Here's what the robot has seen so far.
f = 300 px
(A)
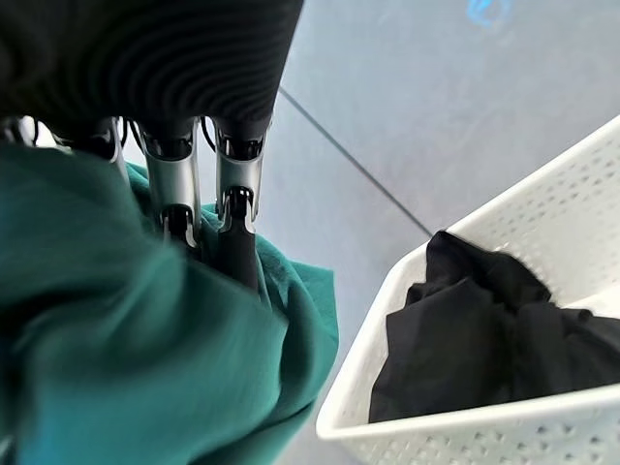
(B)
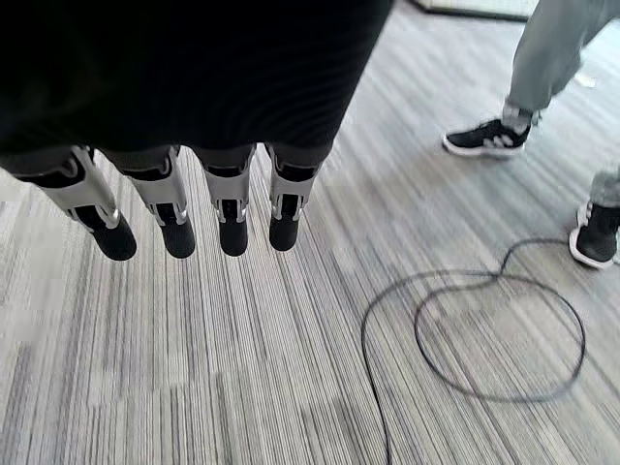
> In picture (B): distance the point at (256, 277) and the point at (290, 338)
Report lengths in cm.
roughly 14.2 centimetres
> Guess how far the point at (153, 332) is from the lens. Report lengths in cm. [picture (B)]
roughly 56.9 centimetres
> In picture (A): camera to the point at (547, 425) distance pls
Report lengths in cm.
roughly 11.0 centimetres
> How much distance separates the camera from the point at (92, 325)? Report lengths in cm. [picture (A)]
roughly 6.0 centimetres
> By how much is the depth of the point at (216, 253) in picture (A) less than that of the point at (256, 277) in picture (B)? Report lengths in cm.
54.1 centimetres
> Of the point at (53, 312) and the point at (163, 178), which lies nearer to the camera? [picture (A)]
the point at (53, 312)
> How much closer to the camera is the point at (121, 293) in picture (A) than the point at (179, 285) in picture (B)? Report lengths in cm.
55.1 centimetres
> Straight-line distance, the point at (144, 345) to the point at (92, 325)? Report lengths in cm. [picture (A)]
roughly 1.2 centimetres
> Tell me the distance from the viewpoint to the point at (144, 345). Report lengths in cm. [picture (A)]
roughly 6.8 centimetres
